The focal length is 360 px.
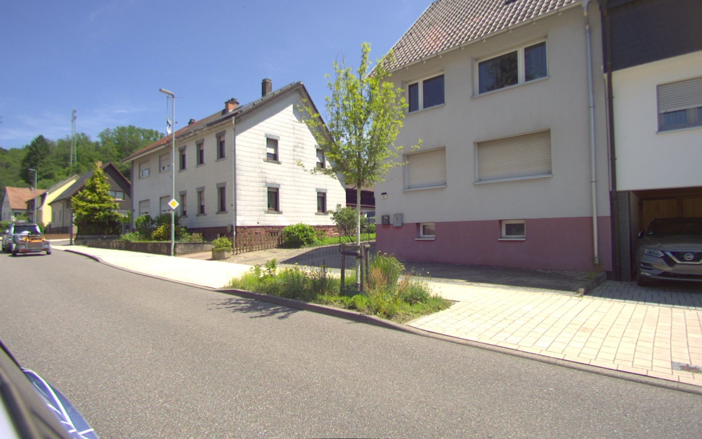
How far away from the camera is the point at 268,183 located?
2220cm

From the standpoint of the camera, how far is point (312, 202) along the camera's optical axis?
81.7 feet

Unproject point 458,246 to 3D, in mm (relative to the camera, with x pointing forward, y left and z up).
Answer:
(11896, -3677, -898)

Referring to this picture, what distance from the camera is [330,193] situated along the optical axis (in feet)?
86.2

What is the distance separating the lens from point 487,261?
11.3 meters

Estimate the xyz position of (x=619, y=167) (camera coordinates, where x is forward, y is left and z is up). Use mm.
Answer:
(9193, -6904, 1260)

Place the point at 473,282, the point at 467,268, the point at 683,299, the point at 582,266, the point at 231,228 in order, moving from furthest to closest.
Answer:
the point at 231,228
the point at 467,268
the point at 582,266
the point at 473,282
the point at 683,299

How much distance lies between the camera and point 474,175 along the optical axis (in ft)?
38.0

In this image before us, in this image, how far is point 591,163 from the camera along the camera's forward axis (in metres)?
9.52

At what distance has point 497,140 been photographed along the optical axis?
37.3 ft

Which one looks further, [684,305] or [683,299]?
[683,299]

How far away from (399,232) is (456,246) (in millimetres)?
2247

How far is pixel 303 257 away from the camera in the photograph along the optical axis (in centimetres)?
1539

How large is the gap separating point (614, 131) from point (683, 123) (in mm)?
1315

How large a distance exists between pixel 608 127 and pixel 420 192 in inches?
219

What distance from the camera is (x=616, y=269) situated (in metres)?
9.24

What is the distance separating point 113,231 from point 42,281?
25435mm

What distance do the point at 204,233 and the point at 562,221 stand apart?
1956cm

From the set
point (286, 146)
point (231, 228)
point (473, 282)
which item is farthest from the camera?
point (286, 146)

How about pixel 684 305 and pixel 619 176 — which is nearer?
pixel 684 305

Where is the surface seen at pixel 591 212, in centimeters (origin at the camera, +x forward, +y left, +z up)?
(952, -642, 16)

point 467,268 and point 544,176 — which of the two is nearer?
point 544,176

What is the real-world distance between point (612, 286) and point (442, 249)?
16.1 feet
